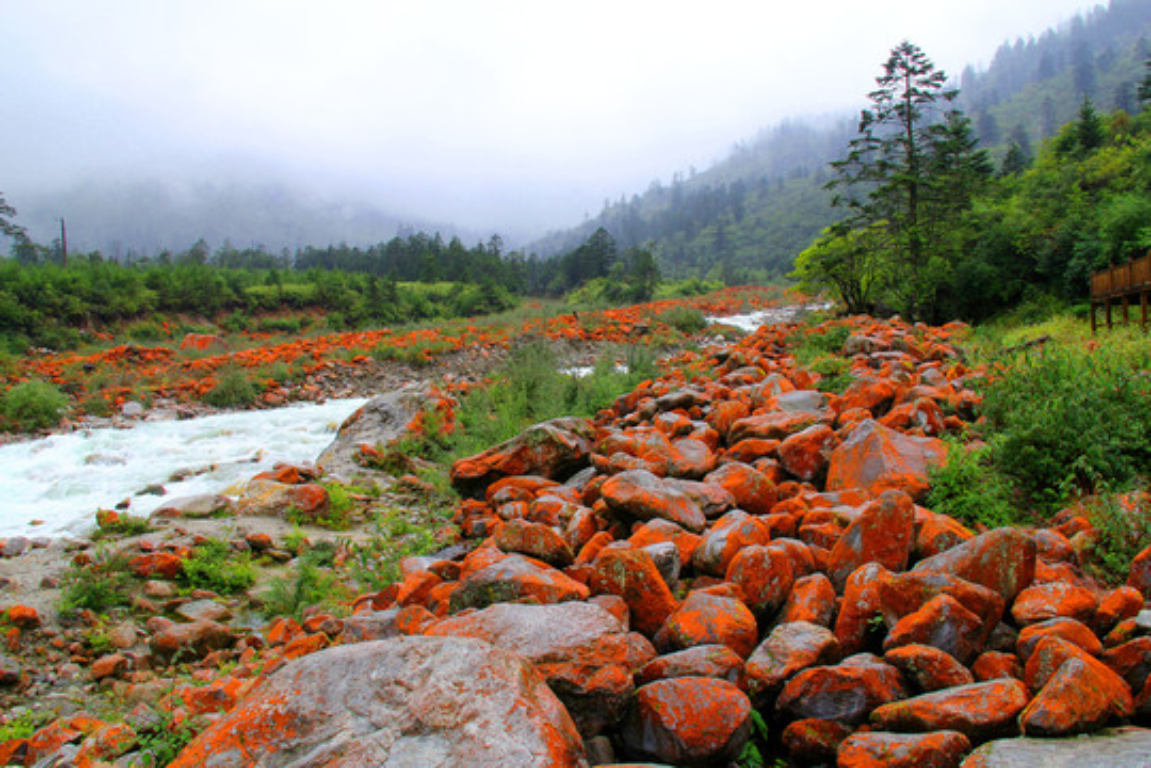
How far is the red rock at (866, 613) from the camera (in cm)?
236.4
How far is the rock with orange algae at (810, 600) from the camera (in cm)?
252.0
